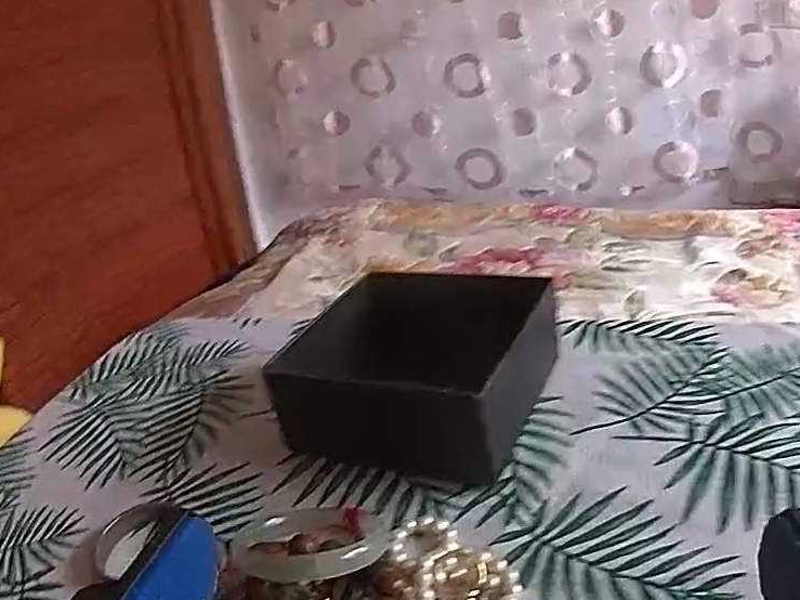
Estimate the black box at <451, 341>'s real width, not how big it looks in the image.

For the black box at <451, 341>, the width is 0.150 meters.

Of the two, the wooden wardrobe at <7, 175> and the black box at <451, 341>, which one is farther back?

Of the wooden wardrobe at <7, 175> and the black box at <451, 341>, the one with the larger depth is the wooden wardrobe.

